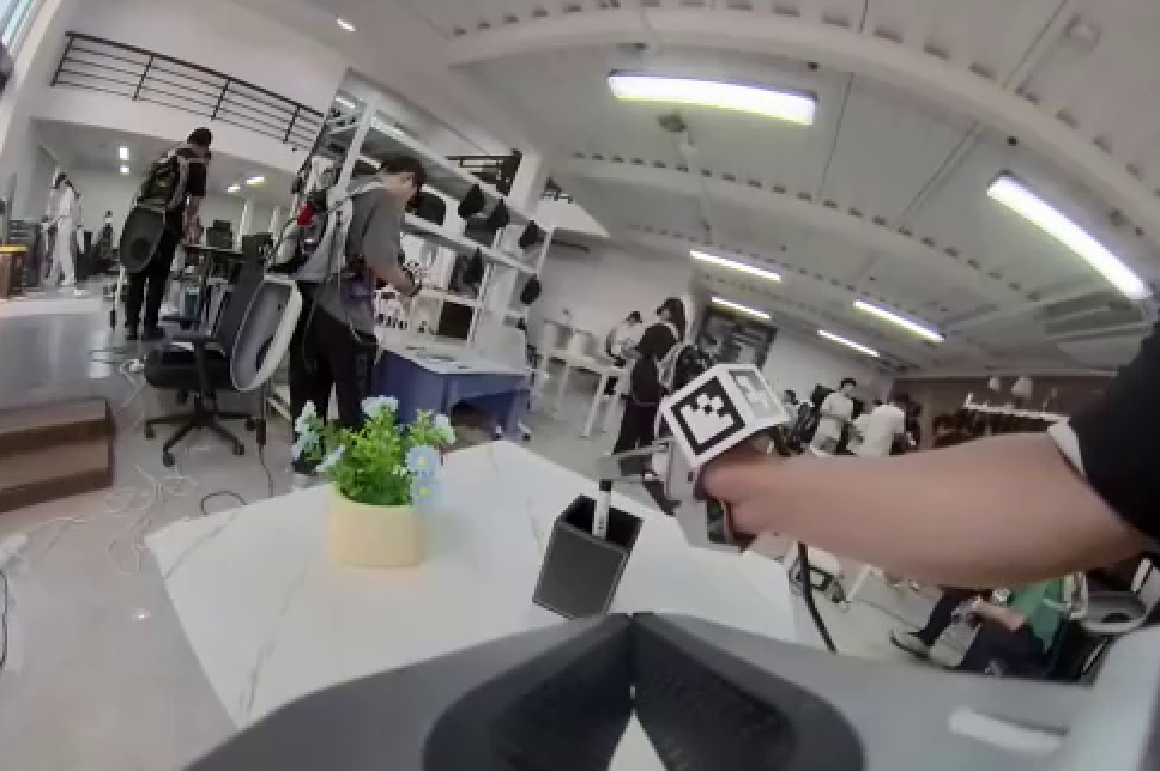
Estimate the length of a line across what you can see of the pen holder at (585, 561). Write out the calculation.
True size ≈ 8.2 cm
Opposite edges: (548, 543), (618, 573)
Size in the image = √((618 − 548)² + (573 − 543)²) = 76 px
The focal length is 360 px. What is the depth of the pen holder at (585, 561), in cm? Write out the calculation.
Depth = focal length × true size ÷ size in the image = 360 × 8.2 ÷ 76 = 38.8 cm
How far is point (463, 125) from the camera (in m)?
5.721
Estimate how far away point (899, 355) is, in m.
4.160
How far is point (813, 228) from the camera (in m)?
3.015
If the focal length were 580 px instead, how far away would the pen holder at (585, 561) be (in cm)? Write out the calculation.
Depth = focal length × true size ÷ size in the image = 580 × 8.2 ÷ 76 = 62.6 cm
